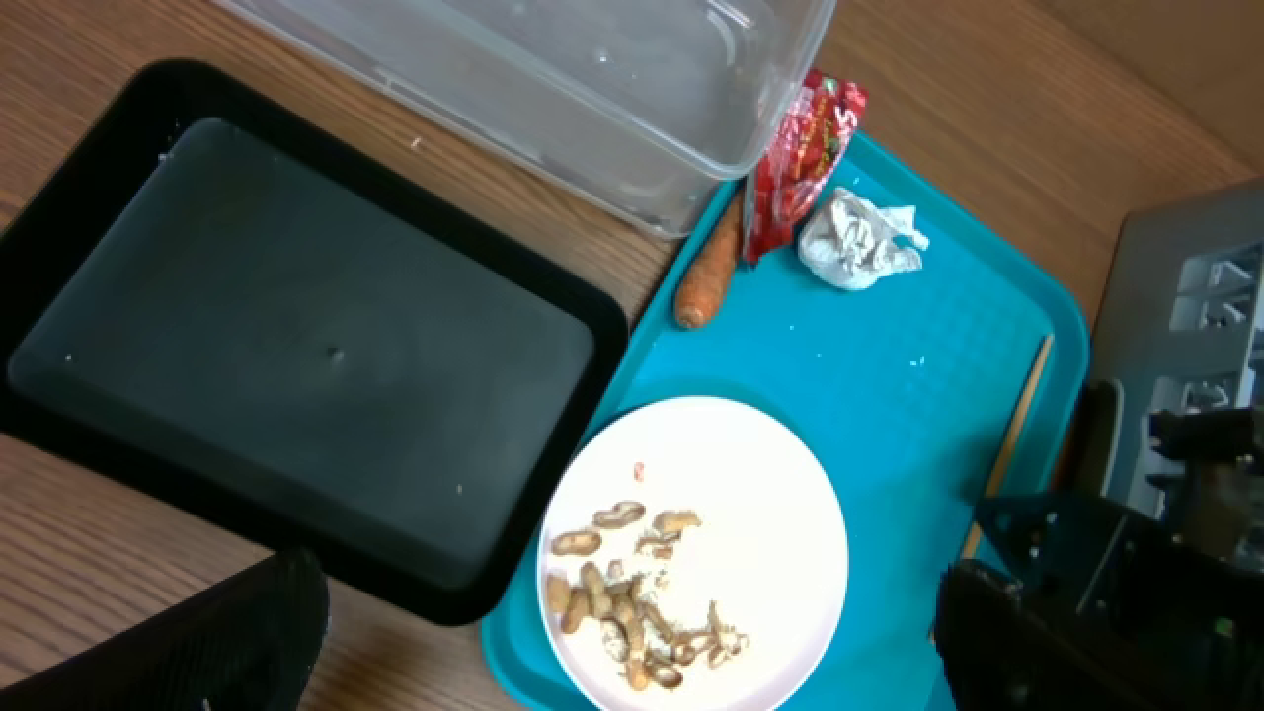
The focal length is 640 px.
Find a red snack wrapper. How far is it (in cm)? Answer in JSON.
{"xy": [787, 180], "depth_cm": 40.3}
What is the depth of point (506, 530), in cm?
35.2
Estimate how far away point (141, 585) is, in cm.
30.5
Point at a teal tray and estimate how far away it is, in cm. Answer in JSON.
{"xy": [889, 366], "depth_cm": 43.5}
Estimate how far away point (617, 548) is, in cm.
36.2
